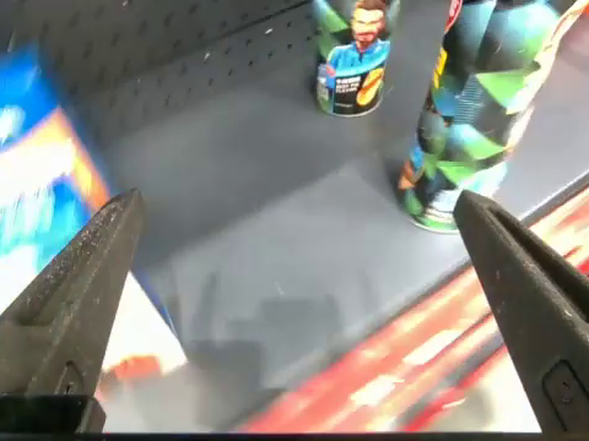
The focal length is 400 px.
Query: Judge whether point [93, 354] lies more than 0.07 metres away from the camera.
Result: yes
